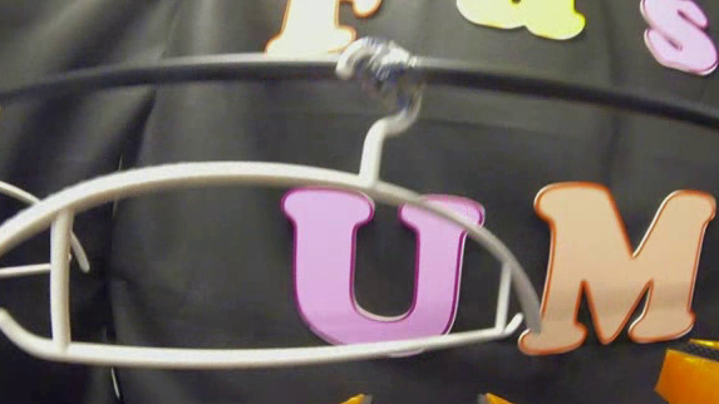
**Question:** Checking: how far is the spot at <341, 6> from my camera right now? (Unit: inches)
**Answer:** approx. 26.3 inches

**Question:** Given 30 inches, is the spot at <310, 311> nearer the camera than that? (yes/no)
**Answer:** yes

**Question:** From where this photo was taken, how far away is the spot at <197, 289>? (Unit: inches)
**Answer:** approx. 24.3 inches

**Question:** Looking at this photo, what's the depth of the spot at <142, 3>? (Unit: inches)
**Answer:** approx. 25.4 inches

**Question:** Tell me: the spot at <167, 152> or the spot at <314, 249>, which is nearer the camera?
**Answer:** the spot at <314, 249>

**Question:** please estimate depth for the spot at <690, 72>
(Unit: inches)
**Answer:** approx. 21.8 inches

